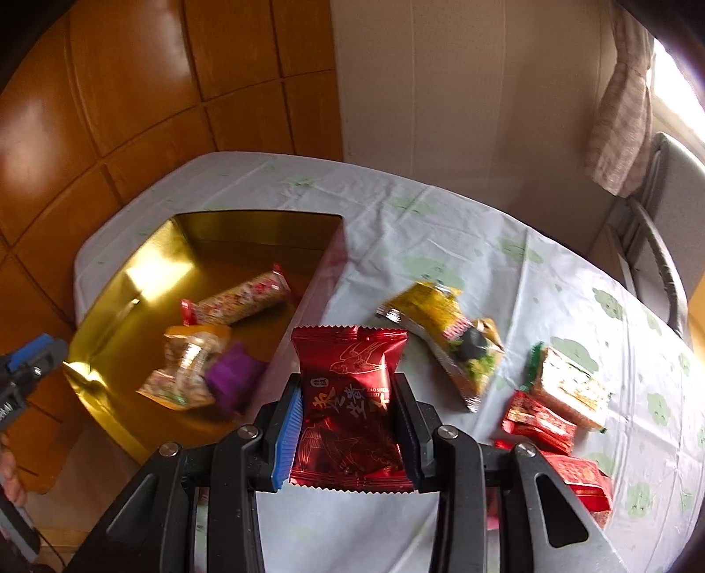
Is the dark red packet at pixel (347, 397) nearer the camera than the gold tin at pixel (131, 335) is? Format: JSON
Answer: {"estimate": true}
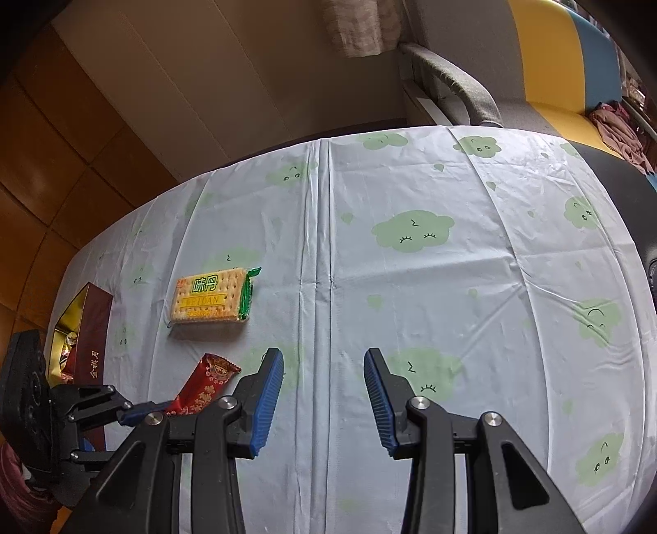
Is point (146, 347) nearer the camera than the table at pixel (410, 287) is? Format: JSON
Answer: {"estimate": false}
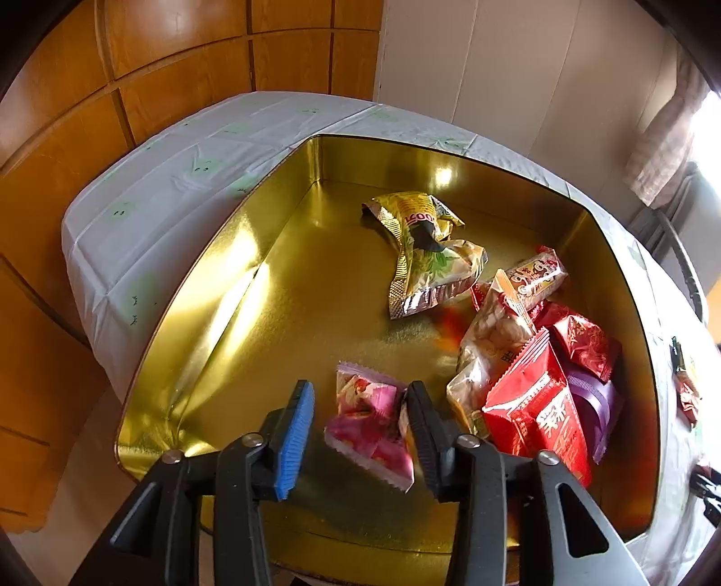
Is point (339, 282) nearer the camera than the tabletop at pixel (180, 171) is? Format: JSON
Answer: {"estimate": true}
